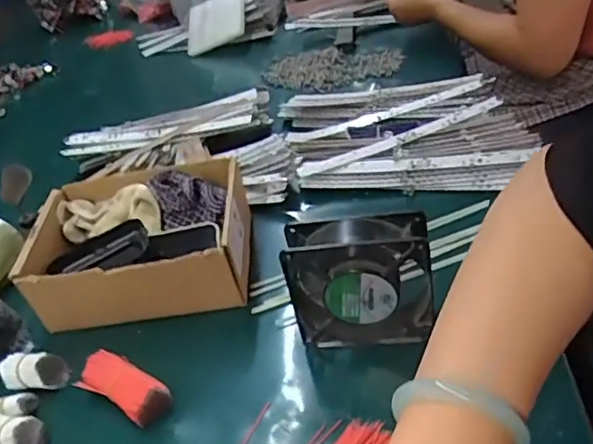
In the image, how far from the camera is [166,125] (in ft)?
2.862

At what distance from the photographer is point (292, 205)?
74.7cm

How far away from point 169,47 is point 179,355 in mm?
890

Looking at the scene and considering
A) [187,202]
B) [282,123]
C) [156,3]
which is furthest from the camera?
[156,3]

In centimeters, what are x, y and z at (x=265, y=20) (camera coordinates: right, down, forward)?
(-6.7, -44.0, 130.1)

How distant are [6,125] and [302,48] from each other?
59.9 centimetres

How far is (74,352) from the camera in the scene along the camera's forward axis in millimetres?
594

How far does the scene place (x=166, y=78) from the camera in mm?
1319

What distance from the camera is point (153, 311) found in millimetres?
607

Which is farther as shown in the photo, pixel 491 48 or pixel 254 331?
pixel 491 48

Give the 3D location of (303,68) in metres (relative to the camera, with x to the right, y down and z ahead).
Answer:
(0.012, -0.281, 1.091)

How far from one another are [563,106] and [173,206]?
26.91 inches

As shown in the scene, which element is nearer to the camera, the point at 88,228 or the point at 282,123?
the point at 88,228

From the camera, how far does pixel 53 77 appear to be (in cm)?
130.1

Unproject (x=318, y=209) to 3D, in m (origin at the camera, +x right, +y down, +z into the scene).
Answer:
(0.027, -0.015, 0.729)

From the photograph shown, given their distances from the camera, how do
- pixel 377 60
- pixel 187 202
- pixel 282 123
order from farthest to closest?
pixel 377 60
pixel 282 123
pixel 187 202

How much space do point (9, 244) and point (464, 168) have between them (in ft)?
1.773

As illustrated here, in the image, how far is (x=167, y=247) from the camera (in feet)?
2.086

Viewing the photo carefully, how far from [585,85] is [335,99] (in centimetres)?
41.0

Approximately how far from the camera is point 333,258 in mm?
501

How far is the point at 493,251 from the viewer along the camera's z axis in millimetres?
351

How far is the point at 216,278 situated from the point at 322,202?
20.2cm

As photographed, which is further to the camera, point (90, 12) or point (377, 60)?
point (90, 12)
